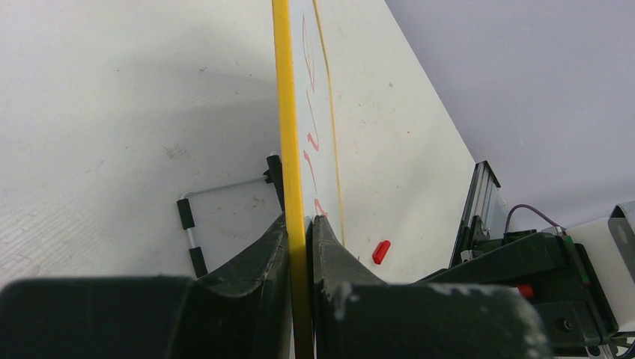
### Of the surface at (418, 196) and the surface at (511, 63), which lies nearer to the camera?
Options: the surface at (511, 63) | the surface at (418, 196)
the surface at (418, 196)

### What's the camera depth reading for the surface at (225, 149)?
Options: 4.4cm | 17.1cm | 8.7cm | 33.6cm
33.6cm

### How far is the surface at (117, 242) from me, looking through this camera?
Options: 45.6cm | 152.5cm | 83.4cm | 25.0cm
25.0cm

